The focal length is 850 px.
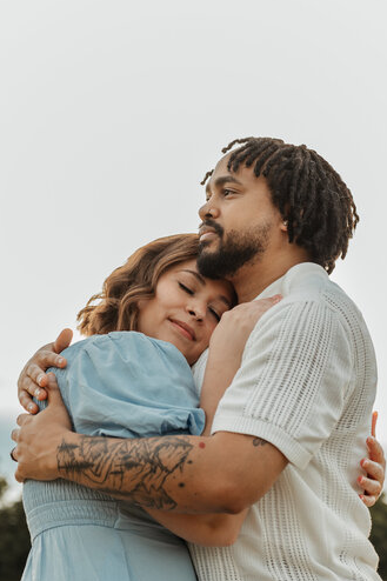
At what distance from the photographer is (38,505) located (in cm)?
305

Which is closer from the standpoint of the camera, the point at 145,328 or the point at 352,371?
the point at 352,371

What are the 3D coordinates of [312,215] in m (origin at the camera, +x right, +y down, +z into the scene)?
(0.51, -0.32, 3.61)

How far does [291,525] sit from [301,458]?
311mm

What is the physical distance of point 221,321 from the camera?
3.19 m

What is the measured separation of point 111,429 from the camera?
9.31ft

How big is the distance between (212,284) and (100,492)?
1200 millimetres

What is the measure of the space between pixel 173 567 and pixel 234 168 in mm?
1668

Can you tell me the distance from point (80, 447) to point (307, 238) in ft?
4.56

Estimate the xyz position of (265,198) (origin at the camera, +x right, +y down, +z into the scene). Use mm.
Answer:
(302, -389, 3576)

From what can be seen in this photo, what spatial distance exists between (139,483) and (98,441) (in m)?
0.21

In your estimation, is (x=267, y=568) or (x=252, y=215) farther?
(x=252, y=215)

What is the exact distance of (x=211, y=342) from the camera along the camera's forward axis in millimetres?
3153

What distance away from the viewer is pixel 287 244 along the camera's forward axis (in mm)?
3580

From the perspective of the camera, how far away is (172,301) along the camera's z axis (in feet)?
12.4

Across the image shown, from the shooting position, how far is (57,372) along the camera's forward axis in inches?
127

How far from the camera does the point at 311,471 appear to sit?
292cm

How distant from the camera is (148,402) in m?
2.86

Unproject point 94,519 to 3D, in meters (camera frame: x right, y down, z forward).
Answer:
(-0.34, 0.78, 2.90)

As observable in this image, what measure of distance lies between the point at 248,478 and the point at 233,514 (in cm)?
18

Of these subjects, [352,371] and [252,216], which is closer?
[352,371]
